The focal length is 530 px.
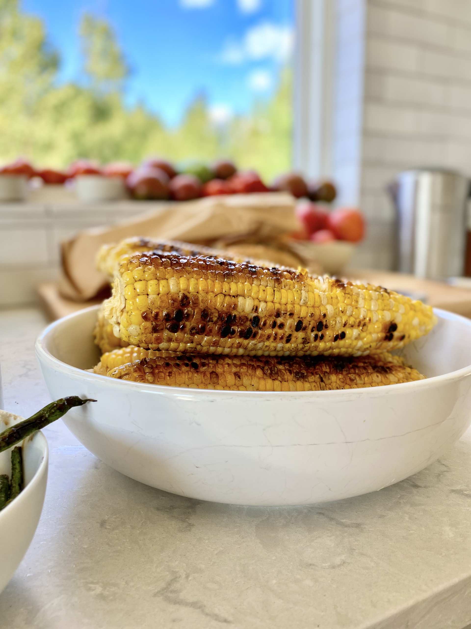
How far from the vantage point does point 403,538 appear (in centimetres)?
28

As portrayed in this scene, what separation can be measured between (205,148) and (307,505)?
162 centimetres

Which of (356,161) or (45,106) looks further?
(356,161)

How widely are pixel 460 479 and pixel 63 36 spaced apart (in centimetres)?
155

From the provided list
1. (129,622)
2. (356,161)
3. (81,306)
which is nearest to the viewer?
(129,622)

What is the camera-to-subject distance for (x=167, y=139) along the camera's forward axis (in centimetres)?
169

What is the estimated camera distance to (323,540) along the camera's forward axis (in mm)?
281

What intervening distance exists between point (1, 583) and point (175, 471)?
9cm

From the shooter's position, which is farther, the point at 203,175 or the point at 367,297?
the point at 203,175

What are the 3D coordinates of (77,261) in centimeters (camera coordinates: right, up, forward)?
(-28, 9, 94)

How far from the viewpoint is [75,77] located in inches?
59.7

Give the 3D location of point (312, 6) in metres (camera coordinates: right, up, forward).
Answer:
(0.26, 1.03, 1.78)

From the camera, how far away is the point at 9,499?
9.7 inches

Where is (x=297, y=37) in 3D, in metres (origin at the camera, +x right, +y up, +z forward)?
(0.21, 0.95, 1.82)

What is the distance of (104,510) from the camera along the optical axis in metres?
0.31

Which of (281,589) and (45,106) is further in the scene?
(45,106)

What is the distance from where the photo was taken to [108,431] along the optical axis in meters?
0.29

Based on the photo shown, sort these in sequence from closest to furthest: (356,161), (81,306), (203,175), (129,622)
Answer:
(129,622) < (81,306) < (203,175) < (356,161)

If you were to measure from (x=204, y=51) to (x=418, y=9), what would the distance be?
28.4 inches

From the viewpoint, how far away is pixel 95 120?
1.58m

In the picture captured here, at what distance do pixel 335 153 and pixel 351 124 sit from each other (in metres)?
0.12

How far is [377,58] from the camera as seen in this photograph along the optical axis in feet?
5.58

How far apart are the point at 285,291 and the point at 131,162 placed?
1.47 metres
